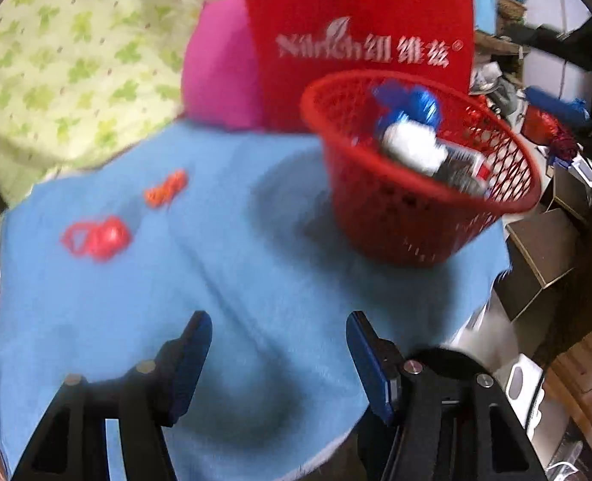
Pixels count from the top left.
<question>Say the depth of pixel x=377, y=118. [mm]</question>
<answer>About 297 mm</answer>
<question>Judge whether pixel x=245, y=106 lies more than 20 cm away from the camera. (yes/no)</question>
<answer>Yes</answer>
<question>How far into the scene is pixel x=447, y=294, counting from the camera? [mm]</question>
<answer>About 246 mm</answer>
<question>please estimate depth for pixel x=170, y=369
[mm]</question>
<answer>About 69 mm</answer>
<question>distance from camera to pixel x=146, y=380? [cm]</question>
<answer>About 6.2 cm</answer>
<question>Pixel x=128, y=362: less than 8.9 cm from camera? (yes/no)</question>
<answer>No</answer>
